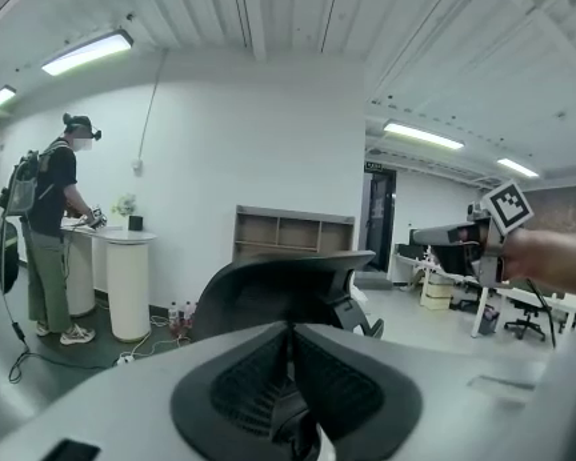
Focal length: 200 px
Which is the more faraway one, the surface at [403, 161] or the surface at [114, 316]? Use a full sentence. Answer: Ranking the surface at [403, 161] and the surface at [114, 316] by depth, the farther comes out as the surface at [403, 161].
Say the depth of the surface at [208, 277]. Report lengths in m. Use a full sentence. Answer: The surface at [208, 277] lies at roughly 1.59 m from the camera.
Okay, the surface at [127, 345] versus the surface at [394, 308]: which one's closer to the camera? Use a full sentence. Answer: Between the surface at [127, 345] and the surface at [394, 308], the one that comes first in depth is the surface at [127, 345].
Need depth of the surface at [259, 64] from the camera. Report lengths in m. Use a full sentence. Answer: Measured from the camera, the surface at [259, 64] is 1.52 m away.
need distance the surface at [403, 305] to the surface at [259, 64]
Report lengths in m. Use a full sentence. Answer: The surface at [259, 64] lies at a distance from the surface at [403, 305] of about 3.98 m.
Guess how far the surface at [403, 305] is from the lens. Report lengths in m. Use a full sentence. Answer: The depth of the surface at [403, 305] is 3.15 m.
